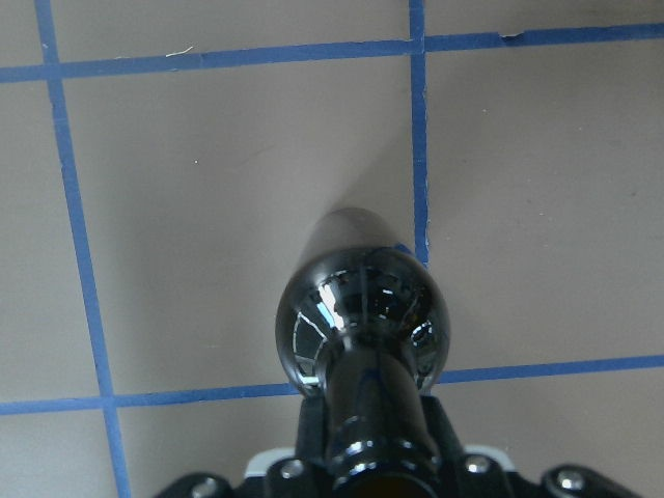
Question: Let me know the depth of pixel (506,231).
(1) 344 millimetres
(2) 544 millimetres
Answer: 1

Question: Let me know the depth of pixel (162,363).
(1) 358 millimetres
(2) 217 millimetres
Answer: 1

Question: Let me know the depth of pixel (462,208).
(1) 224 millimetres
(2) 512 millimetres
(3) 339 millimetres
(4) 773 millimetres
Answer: 3

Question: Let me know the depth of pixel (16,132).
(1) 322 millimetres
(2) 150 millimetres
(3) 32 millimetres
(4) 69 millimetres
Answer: 1

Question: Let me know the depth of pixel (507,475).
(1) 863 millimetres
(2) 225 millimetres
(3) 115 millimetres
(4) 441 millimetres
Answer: 3

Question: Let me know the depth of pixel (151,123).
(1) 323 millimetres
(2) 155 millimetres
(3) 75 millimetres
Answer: 1

